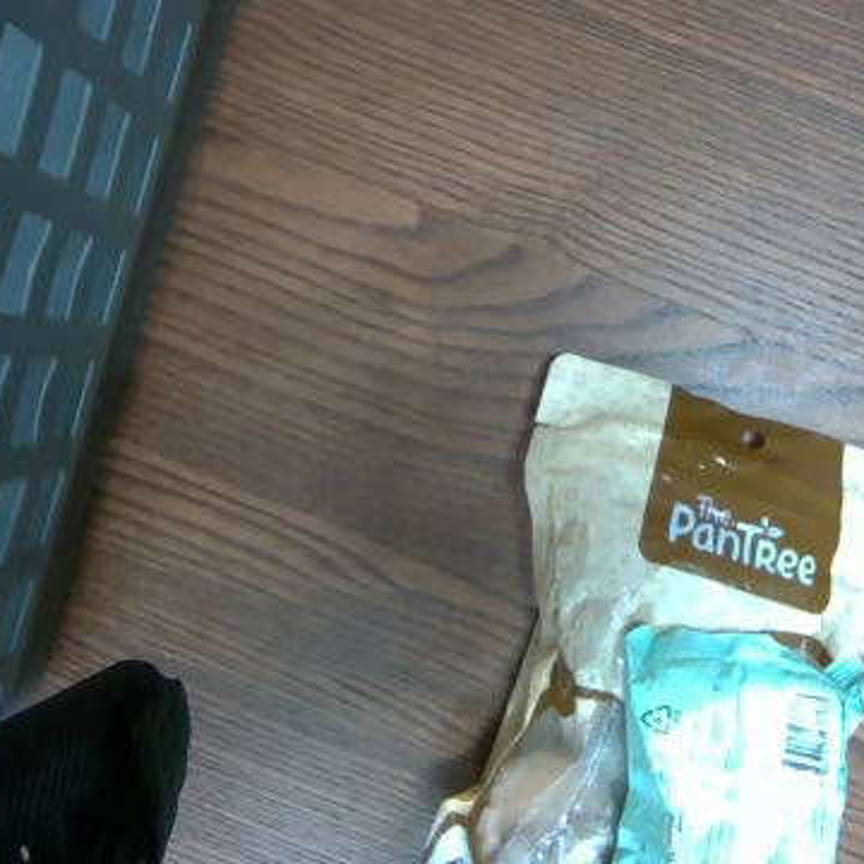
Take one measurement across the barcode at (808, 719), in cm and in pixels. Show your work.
Real size ≈ 2.2 cm
Edges: (804, 768), (811, 693)
Size in the image = √((811 - 804)² + (768 - 693)²) = 75 px
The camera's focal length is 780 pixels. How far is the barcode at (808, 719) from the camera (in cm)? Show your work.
Distance from the camera = focal length × real size / size in the image = 780 × 2.2 / 75 = 22.9 cm
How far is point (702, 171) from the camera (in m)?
0.286
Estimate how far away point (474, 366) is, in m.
0.289
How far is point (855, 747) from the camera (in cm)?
29.3
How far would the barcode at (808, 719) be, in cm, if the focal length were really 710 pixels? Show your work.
Distance from the camera = focal length × real size / size in the image = 710 × 2.2 / 75 = 20.8 cm
